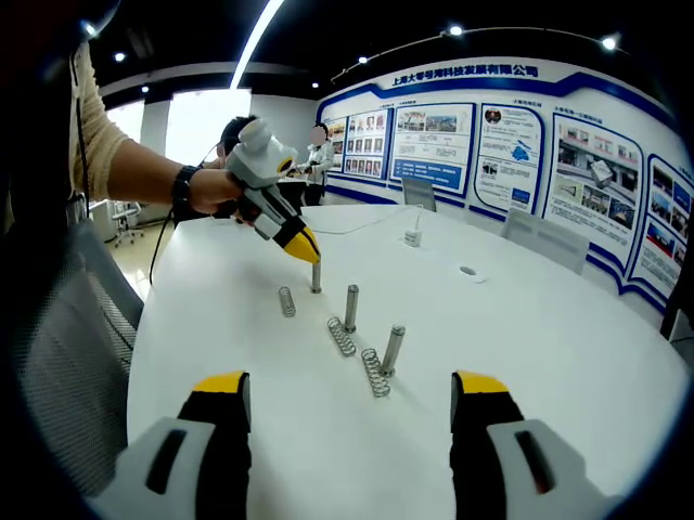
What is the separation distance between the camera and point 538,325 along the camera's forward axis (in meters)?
0.279

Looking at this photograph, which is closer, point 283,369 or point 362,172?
point 283,369

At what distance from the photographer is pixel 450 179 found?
6.970 ft

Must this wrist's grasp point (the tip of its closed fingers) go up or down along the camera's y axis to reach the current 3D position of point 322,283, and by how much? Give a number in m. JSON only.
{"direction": "up", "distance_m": 0.038}

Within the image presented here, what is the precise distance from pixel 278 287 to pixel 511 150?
2201 millimetres

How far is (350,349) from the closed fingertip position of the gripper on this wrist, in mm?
106

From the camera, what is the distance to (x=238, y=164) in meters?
0.229

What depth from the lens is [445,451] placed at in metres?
0.125

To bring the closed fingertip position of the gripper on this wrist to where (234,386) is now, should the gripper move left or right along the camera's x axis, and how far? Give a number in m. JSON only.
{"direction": "left", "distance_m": 0.077}

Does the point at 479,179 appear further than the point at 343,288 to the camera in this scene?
Yes

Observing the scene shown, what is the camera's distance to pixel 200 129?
9.509 feet

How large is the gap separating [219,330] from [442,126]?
2644 millimetres

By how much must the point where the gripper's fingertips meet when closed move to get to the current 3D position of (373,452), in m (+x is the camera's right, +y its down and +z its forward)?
(0.013, 0.074, 0.003)

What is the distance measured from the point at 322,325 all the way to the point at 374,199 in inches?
123.85

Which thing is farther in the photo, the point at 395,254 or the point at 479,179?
the point at 479,179

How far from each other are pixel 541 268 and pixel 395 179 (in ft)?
8.205

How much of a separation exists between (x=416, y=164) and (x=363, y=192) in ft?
3.599

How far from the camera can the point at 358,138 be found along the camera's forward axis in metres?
3.175

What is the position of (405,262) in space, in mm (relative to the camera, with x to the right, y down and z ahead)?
(111, -11, 463)

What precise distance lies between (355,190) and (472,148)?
2.051 meters

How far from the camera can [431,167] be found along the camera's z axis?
2.281 m

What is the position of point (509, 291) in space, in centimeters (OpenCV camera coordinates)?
(32.1, 4.8, 38.4)

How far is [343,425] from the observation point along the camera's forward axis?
0.490ft

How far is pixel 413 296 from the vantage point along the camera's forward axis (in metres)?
0.345

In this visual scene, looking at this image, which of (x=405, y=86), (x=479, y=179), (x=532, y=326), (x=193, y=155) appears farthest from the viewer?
(x=193, y=155)

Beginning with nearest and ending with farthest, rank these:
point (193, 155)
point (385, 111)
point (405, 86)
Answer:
1. point (405, 86)
2. point (385, 111)
3. point (193, 155)

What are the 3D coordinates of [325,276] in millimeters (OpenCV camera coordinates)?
(-42, 14, 378)
